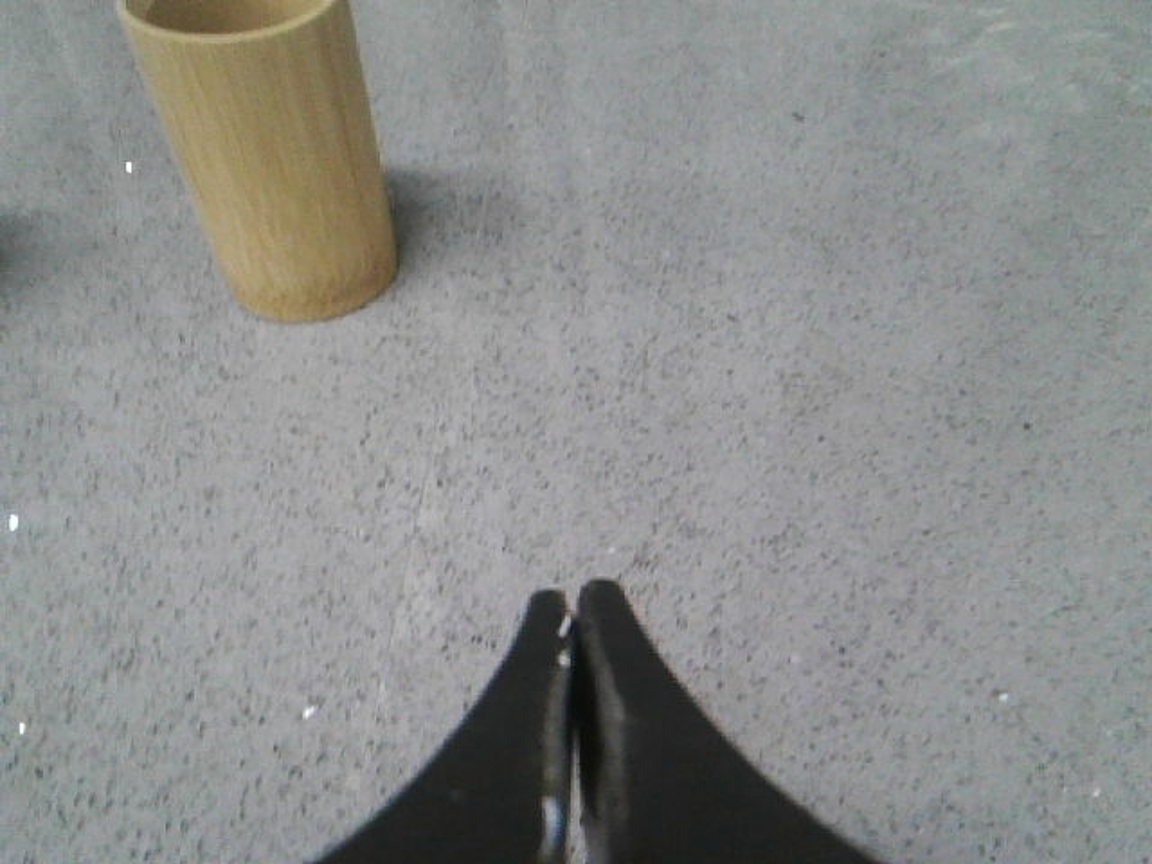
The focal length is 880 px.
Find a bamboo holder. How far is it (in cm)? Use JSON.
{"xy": [265, 153], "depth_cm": 32.5}
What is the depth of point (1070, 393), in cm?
35.9
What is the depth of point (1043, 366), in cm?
36.9
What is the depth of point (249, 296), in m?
0.381
